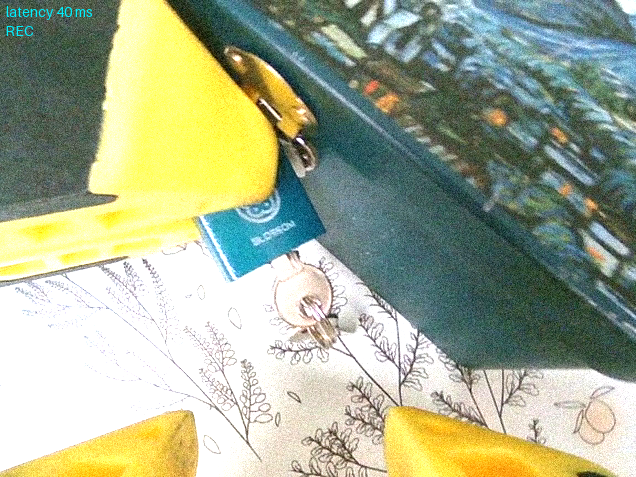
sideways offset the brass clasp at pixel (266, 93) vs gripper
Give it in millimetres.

5 mm left or so.

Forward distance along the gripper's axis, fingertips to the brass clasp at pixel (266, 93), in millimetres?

The brass clasp at pixel (266, 93): 15 mm.

